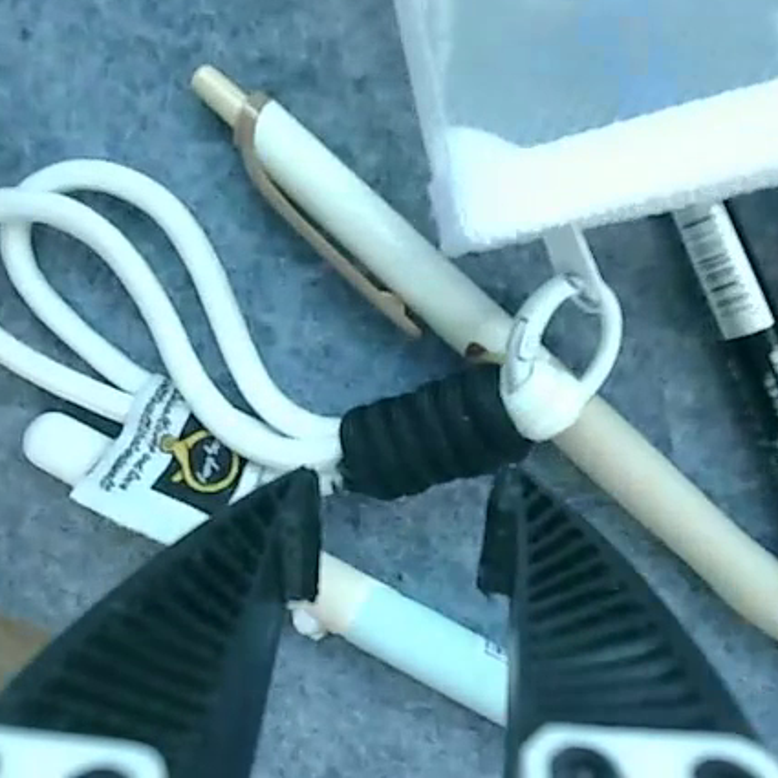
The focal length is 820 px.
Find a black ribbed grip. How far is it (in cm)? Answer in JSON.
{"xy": [434, 434], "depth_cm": 14.3}
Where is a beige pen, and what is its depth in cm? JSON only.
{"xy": [288, 160], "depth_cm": 14.8}
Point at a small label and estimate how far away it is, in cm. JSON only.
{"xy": [711, 238], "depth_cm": 13.0}
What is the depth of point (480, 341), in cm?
14.3
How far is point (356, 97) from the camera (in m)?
0.146
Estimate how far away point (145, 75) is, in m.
0.154
